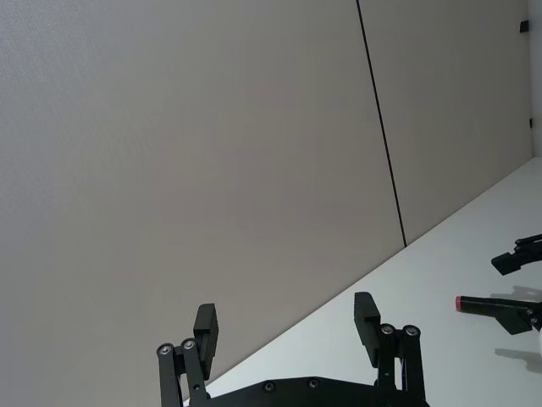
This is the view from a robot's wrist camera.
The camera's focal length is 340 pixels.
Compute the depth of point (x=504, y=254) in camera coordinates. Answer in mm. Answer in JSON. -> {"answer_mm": 317}
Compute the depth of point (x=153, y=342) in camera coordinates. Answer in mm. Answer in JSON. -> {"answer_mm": 336}
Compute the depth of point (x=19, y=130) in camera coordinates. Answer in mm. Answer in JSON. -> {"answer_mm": 261}
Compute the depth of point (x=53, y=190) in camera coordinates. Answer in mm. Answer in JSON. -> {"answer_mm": 277}
